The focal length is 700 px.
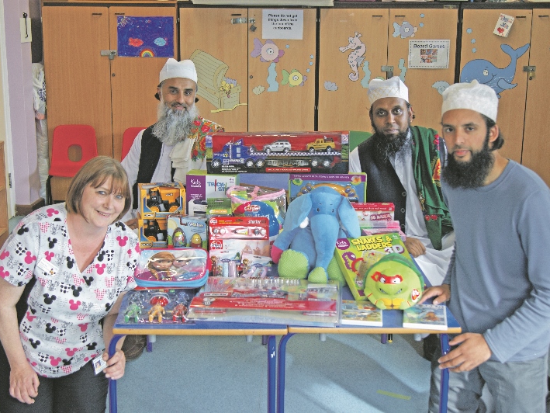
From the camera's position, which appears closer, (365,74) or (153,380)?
(153,380)

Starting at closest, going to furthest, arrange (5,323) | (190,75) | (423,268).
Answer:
(5,323)
(423,268)
(190,75)

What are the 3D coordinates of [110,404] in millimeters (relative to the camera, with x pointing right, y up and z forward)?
(-585, -702, 2490)

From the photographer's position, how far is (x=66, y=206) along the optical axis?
2.30 meters

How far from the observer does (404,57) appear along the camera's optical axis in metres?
6.19

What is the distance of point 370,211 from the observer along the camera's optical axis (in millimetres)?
2970

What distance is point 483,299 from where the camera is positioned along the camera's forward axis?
2.35 meters

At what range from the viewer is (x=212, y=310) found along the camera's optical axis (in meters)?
2.40

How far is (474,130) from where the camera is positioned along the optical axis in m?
2.33

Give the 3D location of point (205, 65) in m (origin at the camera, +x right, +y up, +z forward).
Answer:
(-0.62, 1.26, 6.25)

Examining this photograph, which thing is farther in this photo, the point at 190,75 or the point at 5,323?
the point at 190,75

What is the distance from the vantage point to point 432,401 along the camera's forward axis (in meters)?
2.61

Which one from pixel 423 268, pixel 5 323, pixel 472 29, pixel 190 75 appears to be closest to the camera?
pixel 5 323

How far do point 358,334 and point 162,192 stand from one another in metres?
1.51

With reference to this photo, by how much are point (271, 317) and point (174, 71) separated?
2.39 metres

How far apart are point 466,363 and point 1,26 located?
16.3 feet

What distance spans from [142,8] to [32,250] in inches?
172

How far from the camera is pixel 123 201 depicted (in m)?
2.33

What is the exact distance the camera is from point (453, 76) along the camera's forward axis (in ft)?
20.5

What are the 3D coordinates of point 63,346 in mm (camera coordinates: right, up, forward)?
(-706, -468, 2344)

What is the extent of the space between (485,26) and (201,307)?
469 centimetres

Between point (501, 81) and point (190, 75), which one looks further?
point (501, 81)

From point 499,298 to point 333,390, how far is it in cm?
124
